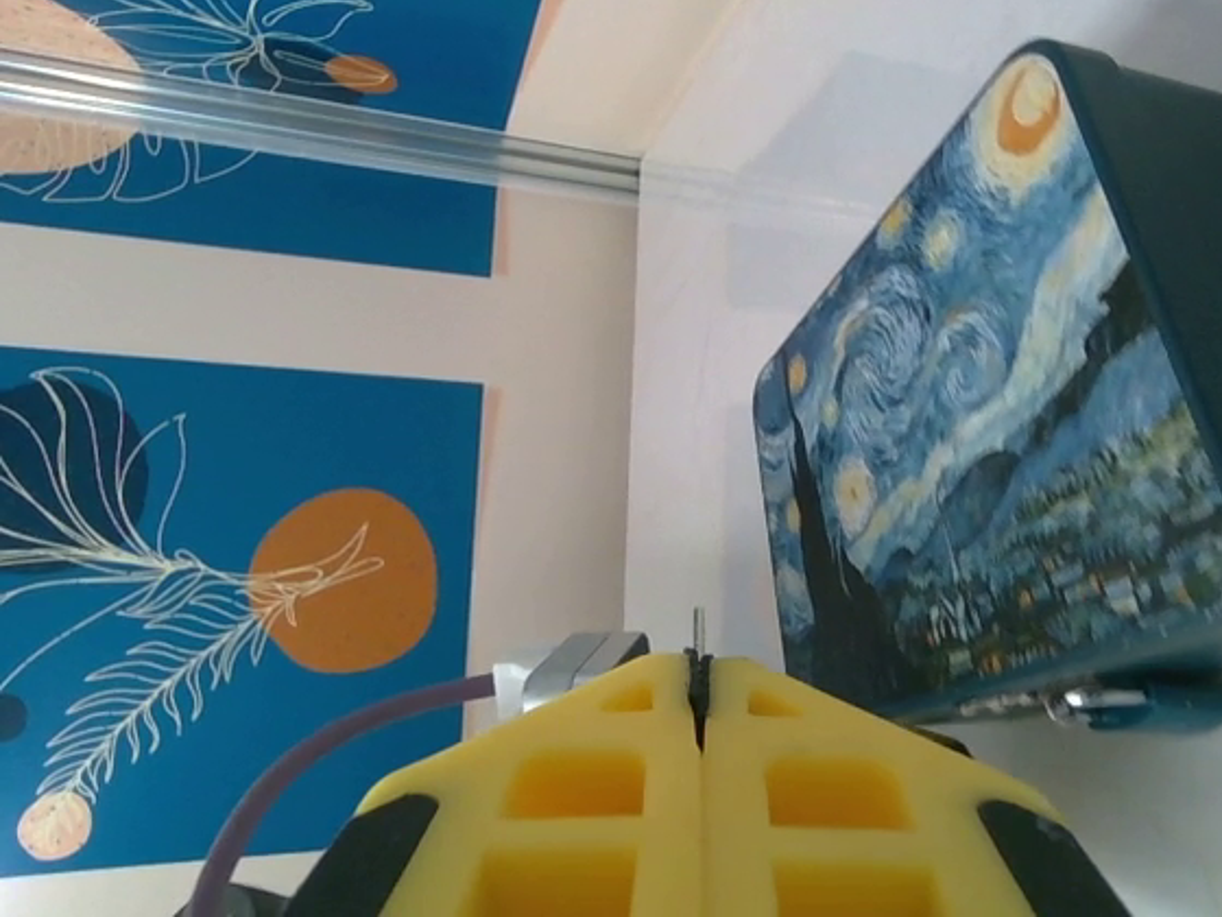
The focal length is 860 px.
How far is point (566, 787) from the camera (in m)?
0.07
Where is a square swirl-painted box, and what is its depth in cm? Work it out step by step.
Position in the image: (1079, 420)
Edge pixels: (1034, 45), (1116, 670)
Span in the image = √((1116 - 1034)² + (670 - 45)²) = 630 px
True span ≈ 13.1 cm
Distance = focal length · true span / span in the image = 860 · 13.1 / 630 = 17.9 cm
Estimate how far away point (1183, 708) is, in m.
0.20
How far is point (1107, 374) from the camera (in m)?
0.16
